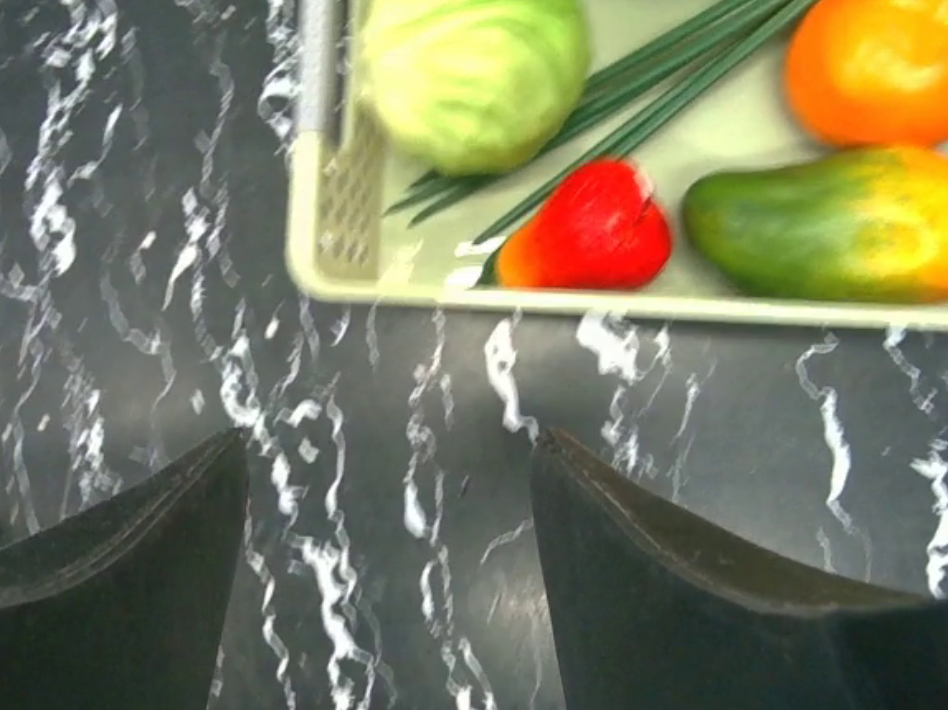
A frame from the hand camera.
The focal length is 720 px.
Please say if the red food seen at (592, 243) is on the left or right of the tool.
right
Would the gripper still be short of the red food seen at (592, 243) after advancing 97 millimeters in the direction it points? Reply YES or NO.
YES
